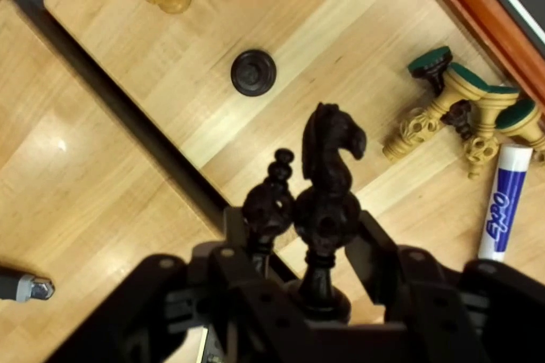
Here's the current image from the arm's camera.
Q: Does a tool sliding straight from the dark pawn at x=253, y=73 to the marker at x=505, y=204 move toward the image's right edge?
A: yes
Q: Which direction should the dark knight at x=329, y=215 be pushed, toward the camera or away from the camera, so it ends up the same distance from the lens as the marker at x=505, y=204?
A: away from the camera
Q: If an outpainting tool extended the scene outward past the dark pawn at x=253, y=73, away from the marker at x=505, y=204, which border would grow, right or left?
A: left
Q: If you slide a sheet of paper down over the printed photo from its top edge, which of the dark pawn at x=253, y=73 or the dark knight at x=329, y=215 gets hidden first?
A: the dark pawn
